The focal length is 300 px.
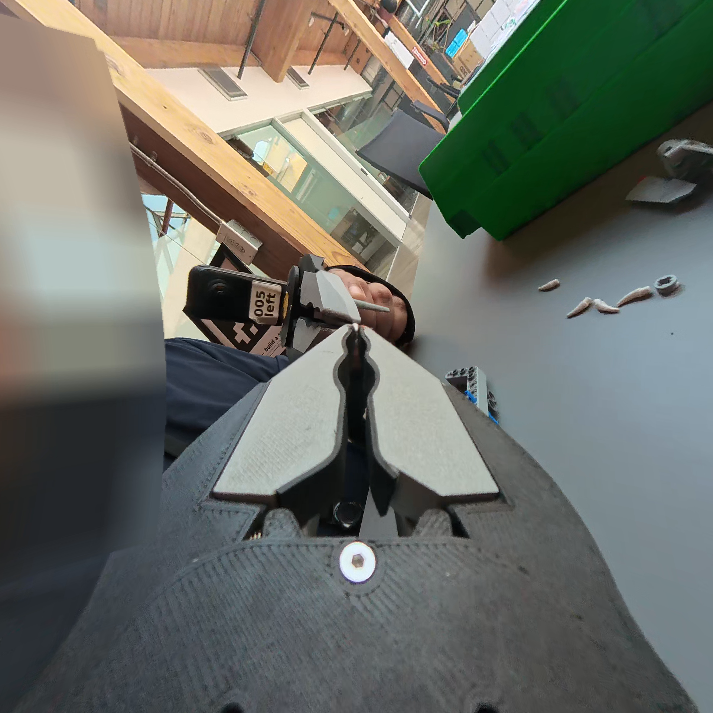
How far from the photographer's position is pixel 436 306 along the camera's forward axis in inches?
12.18

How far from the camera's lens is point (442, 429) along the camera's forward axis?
8.0cm

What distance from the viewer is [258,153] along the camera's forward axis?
3905mm

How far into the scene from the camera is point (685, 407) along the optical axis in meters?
0.10

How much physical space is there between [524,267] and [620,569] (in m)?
0.19

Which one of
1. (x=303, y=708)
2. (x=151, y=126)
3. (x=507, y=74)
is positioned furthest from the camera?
(x=151, y=126)

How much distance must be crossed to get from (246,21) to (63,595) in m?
5.66

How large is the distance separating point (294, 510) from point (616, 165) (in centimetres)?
29.9

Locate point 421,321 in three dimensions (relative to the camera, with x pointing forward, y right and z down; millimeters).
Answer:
(315, 69, -37)

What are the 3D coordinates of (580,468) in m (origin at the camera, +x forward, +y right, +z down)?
(0.116, 0.087, 0.043)

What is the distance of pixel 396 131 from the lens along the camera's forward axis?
1184 millimetres

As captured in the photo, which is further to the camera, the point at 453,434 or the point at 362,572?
the point at 453,434

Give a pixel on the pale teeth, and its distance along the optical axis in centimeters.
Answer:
(582, 306), 15.9 centimeters

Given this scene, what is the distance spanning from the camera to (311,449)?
0.07 m

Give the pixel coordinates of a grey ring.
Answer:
[666, 285]

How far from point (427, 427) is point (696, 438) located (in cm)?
9.1

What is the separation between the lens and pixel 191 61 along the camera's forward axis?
3232 millimetres

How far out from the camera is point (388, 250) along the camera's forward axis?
15.434 feet

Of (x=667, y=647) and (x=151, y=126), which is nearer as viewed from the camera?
(x=667, y=647)
